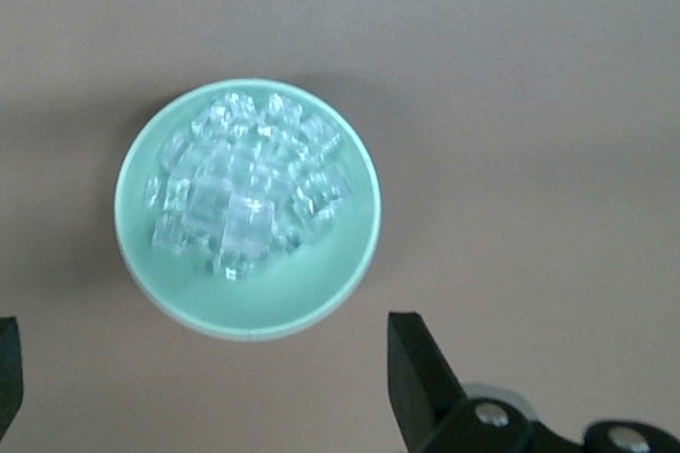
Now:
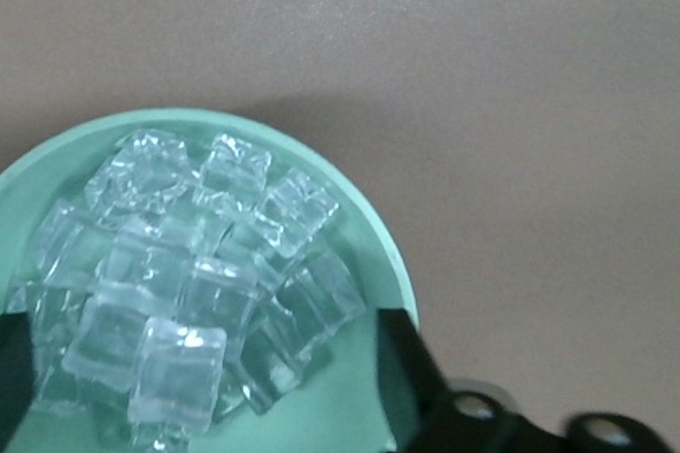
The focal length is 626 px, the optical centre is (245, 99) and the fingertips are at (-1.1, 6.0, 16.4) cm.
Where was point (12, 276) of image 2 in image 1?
[149, 171]
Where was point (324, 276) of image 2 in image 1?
[329, 178]
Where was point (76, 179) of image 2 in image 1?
[187, 117]
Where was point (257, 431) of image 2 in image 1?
[289, 262]
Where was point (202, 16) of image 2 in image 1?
[261, 23]
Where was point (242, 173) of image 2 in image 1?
[286, 115]
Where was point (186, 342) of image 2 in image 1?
[250, 210]
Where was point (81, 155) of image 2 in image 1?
[193, 105]
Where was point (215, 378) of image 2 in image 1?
[266, 230]
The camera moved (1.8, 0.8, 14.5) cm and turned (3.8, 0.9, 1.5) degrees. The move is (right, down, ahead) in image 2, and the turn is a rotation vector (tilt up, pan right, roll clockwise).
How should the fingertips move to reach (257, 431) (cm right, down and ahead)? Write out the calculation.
Same point in image 1: (289, 262)
Lens distortion: small
Without the rotation = (289, 262) rotated by (-3.8, -0.9, -1.5) degrees = (285, 306)
Disparity in y = 306 - 431 = -125 px
Pixels from centre = 306 - 99 = 207 px
Depth = (focal length * move down - pixels from centre * move ahead) / disparity = (626 * 0.8 - 207 * 14.5) / (-125) = (500.8 - 3001.5) / (-125) = -2500.7 / (-125) = 20.0 cm
Right of the camera = (x - centre x) * depth / focal length = (257 - 245) * 20.0 / 626 = 0.4 cm
Down from the camera = (y - centre y) * depth / focal length = (431 - 99) * 20.0 / 626 = 10.6 cm
From the fingertips = (right, down, depth) - fingertips = (0.4, 10.6, 20.0) - (-1.1, 6.0, 16.4) = (1.5, 4.6, 3.6) cm
Between the fingers? no
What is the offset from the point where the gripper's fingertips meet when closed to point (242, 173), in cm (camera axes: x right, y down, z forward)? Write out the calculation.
Same point in image 1: (286, 115)
Lens distortion: small
Without the rotation = (286, 115) rotated by (-3.8, -0.9, -1.5) degrees = (277, 156)
Disparity in x = 277 - 242 = 35 px
Pixels from centre = 277 - 245 = 32 px
Depth = (focal length * move right - pixels from centre * move ahead) / disparity = (626 * 1.8 - 32 * 14.5) / 35 = (1126.8 - 464) / 35 = 662.8 / 35 = 18.9 cm
Right of the camera = (x - centre x) * depth / focal length = (242 - 245) * 18.9 / 626 = -0.1 cm
Down from the camera = (y - centre y) * depth / focal length = (173 - 99) * 18.9 / 626 = 2.2 cm
From the fingertips = (right, down, depth) - fingertips = (-0.1, 2.2, 18.9) - (-1.1, 6.0, 16.4) = (1.0, -3.8, 2.5) cm
Between the fingers? no
